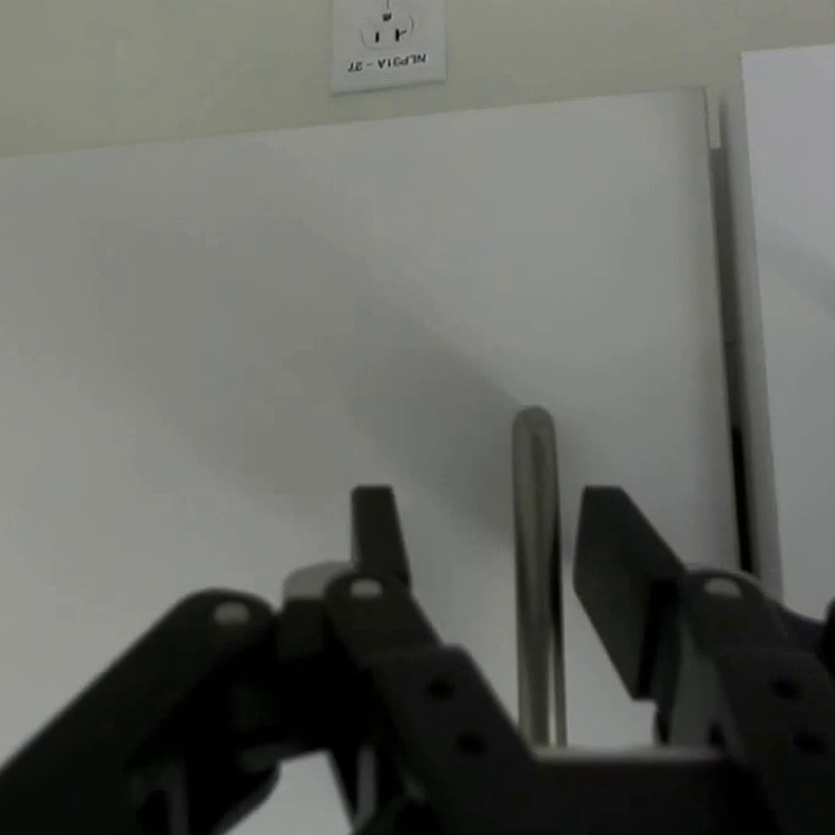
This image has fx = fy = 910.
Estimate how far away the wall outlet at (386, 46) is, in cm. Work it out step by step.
Real size ≈ 7.3 cm
Edges: (332, 46), (445, 46)
Size in pixels = 445 − 332 = 113 px
Distance = focal length × real size / size in pixels = 910 × 7.3 / 113 = 58.8 cm
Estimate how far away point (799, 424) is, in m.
0.169
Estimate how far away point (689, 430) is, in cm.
17.6
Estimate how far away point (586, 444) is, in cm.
18.0
